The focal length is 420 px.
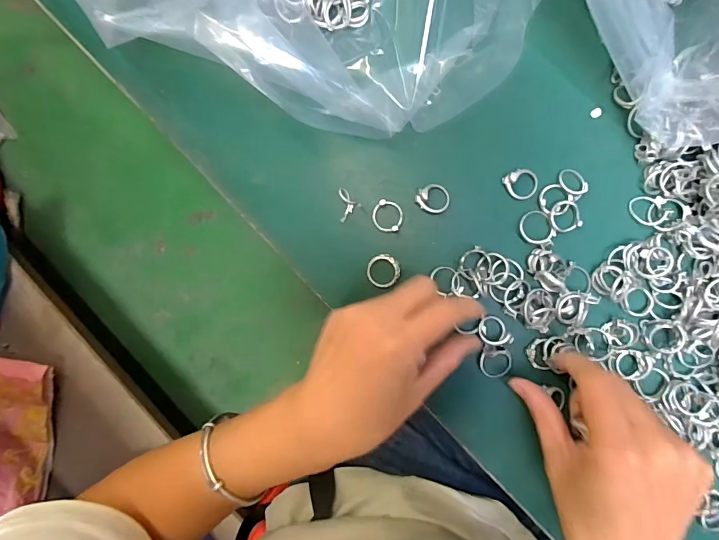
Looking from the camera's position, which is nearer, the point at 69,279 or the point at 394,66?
the point at 394,66

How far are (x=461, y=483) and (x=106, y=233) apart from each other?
3.476 ft

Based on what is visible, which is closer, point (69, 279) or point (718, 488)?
point (718, 488)

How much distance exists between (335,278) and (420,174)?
3.66 inches

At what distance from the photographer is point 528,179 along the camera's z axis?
0.275m

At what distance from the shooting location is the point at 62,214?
1103 mm

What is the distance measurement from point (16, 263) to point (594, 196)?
3.429ft

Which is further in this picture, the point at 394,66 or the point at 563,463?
the point at 394,66

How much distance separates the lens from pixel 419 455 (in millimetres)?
400

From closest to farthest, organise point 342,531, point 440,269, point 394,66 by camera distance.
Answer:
point 394,66
point 440,269
point 342,531

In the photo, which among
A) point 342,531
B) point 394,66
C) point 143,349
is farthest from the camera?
point 143,349

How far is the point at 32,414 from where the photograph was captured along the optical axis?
0.848 metres

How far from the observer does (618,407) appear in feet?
0.685

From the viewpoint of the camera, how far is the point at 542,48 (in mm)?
268

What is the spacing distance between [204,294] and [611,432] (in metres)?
0.995

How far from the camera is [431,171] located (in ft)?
0.936

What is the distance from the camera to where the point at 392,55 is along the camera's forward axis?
0.256 metres

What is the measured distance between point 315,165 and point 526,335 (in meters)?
0.184

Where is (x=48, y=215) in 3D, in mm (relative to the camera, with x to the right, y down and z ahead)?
(-776, -136, 1105)

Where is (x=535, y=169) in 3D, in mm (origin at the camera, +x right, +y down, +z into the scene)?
(120, -68, 277)

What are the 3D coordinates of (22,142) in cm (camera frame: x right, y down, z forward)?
(-83.2, -31.6, 109.6)

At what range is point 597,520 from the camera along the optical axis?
0.202 metres

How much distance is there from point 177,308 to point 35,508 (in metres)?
0.877
